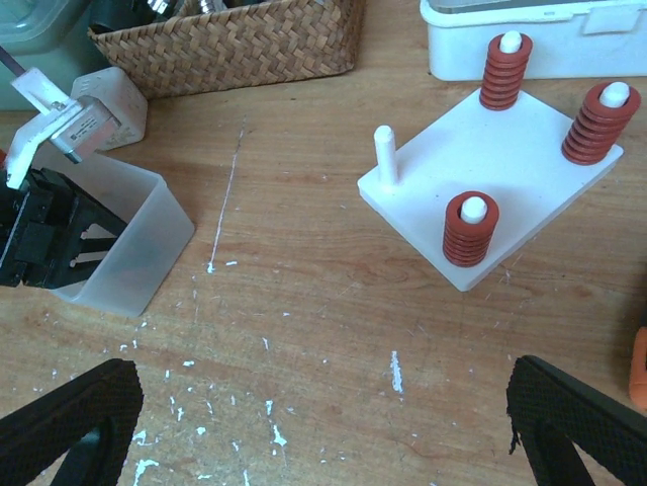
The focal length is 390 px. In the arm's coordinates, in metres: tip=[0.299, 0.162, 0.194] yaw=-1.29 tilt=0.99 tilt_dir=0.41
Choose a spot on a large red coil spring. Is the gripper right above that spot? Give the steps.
Large red coil spring: at (503, 68)
Spot straight below the gripper: (382, 428)
Offset right in the image ≈ 0.111 m
Offset up in the image ≈ 0.234 m
Image right, in the arm's axes = (cos(yaw), sin(yaw)) = (cos(-1.29), sin(-1.29)) = (0.277, -0.961)
Image up, in the arm's axes = (-sin(yaw), cos(yaw)) = (0.961, 0.277)
Move = offset right * image right + offset up * image up = 0.111 * (0.277, -0.961) + 0.234 * (0.961, 0.277) = (0.256, -0.042) m
Goal = tip + move = (0.299, 0.162) + (0.256, -0.042) = (0.555, 0.120) m
Length of the move = sqrt(0.256^2 + (-0.042)^2) = 0.259 m
Lined up (within 0.02 m)? 0.259 >= 0.02, so no
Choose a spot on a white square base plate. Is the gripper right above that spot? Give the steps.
White square base plate: at (501, 154)
Spot straight below the gripper: (382, 428)
Offset right in the image ≈ 0.107 m
Offset up in the image ≈ 0.191 m
Image right, in the arm's axes = (cos(yaw), sin(yaw)) = (cos(-1.29), sin(-1.29)) = (0.277, -0.961)
Image up, in the arm's axes = (-sin(yaw), cos(yaw)) = (0.961, 0.277)
Move = offset right * image right + offset up * image up = 0.107 * (0.277, -0.961) + 0.191 * (0.961, 0.277) = (0.213, -0.050) m
Goal = tip + move = (0.299, 0.162) + (0.213, -0.050) = (0.512, 0.112) m
Length of the move = sqrt(0.213^2 + (-0.050)^2) = 0.219 m
Lined up (within 0.02 m)? 0.219 >= 0.02, so no
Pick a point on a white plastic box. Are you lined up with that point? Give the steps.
White plastic box: at (582, 39)
Spot straight below the gripper: (382, 428)
Offset right in the image ≈ 0.176 m
Offset up in the image ≈ 0.265 m
Image right, in the arm's axes = (cos(yaw), sin(yaw)) = (cos(-1.29), sin(-1.29)) = (0.277, -0.961)
Image up, in the arm's axes = (-sin(yaw), cos(yaw)) = (0.961, 0.277)
Move = offset right * image right + offset up * image up = 0.176 * (0.277, -0.961) + 0.265 * (0.961, 0.277) = (0.303, -0.096) m
Goal = tip + move = (0.299, 0.162) + (0.303, -0.096) = (0.602, 0.066) m
Length of the move = sqrt(0.303^2 + (-0.096)^2) = 0.318 m
Lined up (within 0.02 m)? 0.318 >= 0.02, so no
